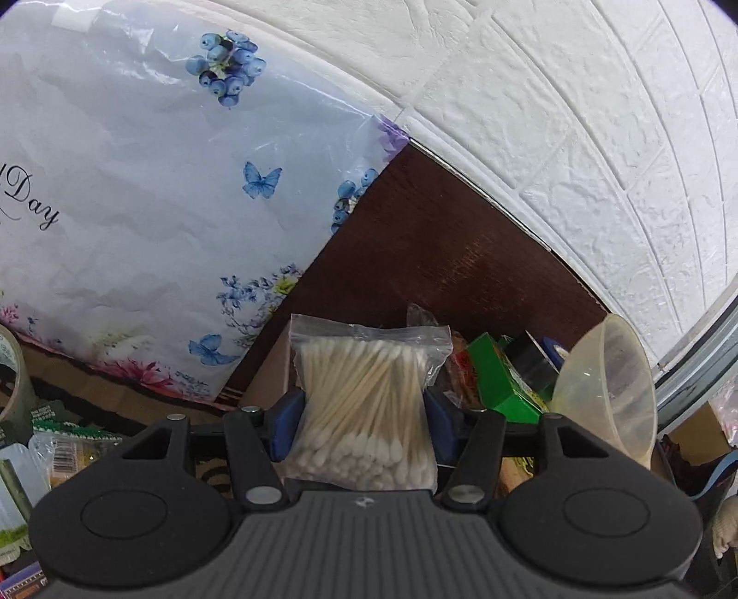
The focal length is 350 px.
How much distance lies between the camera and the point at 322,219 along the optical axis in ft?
0.555

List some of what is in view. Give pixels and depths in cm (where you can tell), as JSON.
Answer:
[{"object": "floral bag", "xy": [162, 208], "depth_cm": 14.6}, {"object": "clear plastic bowl", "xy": [609, 387]}]

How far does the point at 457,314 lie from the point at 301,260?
11.5cm

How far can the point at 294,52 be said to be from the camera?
0.132 metres

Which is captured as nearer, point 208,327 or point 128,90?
point 128,90

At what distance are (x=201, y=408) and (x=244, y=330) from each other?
9.3 cm

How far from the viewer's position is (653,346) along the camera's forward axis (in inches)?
17.17

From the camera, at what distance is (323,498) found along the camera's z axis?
6.1cm

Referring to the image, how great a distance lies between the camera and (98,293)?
17.5 centimetres

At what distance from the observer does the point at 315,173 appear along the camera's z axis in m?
0.152

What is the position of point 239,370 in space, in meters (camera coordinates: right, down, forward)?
(-0.094, 0.044, 0.245)

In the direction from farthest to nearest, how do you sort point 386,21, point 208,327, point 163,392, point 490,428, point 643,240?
point 643,240 → point 163,392 → point 208,327 → point 386,21 → point 490,428

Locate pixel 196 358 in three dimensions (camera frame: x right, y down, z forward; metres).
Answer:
(-0.121, 0.033, 0.226)

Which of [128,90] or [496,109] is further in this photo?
[496,109]

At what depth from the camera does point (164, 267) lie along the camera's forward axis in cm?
17.0

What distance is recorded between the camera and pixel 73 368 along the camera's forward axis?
0.642 feet

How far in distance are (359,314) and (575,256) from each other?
20.5cm
